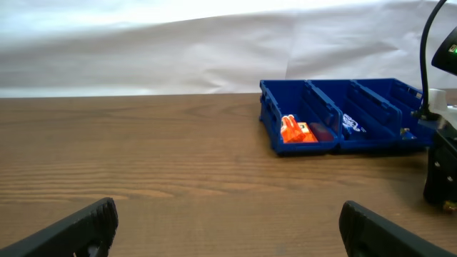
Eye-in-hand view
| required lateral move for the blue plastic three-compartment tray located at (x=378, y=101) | Right |
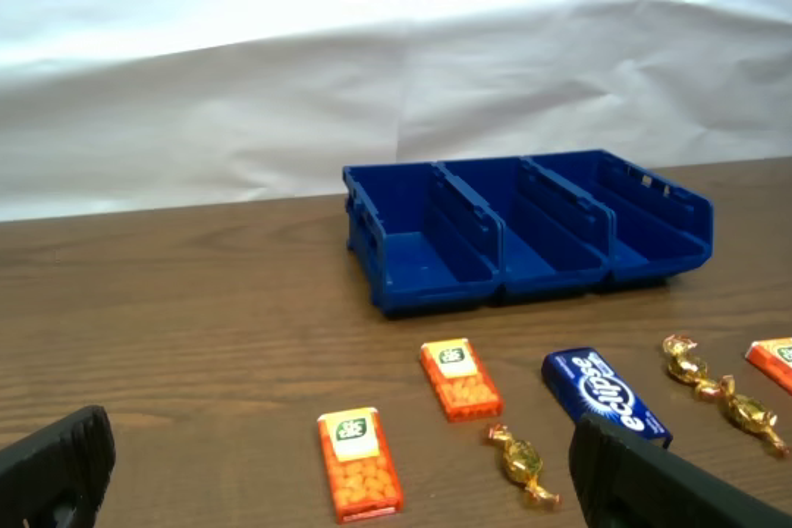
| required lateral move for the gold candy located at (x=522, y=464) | Right |
